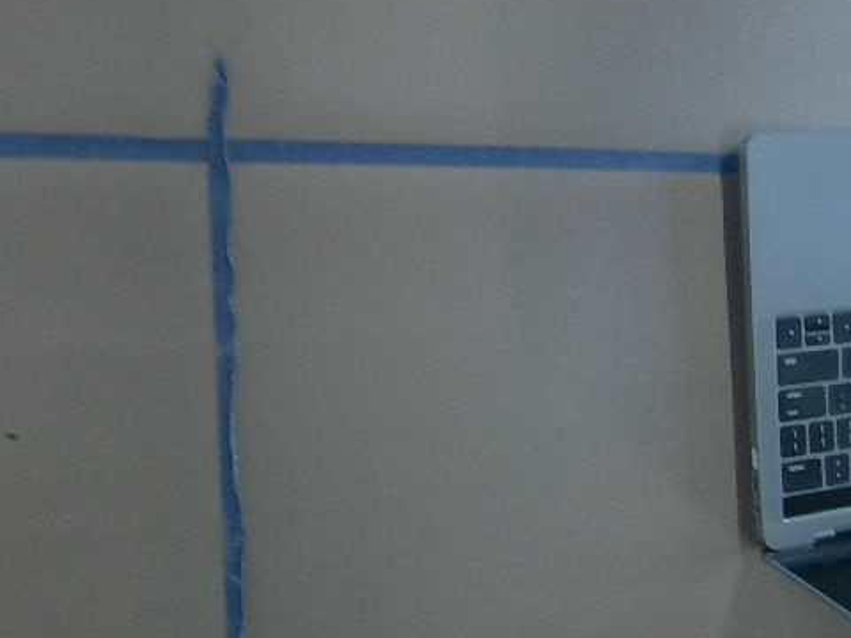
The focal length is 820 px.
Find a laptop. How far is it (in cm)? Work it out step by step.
Position in the image: (811, 185)
Endpoints: (810, 133), (810, 587)
Span in pixels = 587 - 133 = 454 px
True span ≈ 23.1 cm
Depth = focal length * true span / span in pixels = 820 * 23.1 / 454 = 41.7 cm
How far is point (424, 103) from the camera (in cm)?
36.7
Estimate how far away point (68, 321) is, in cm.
32.4
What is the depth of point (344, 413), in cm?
36.0
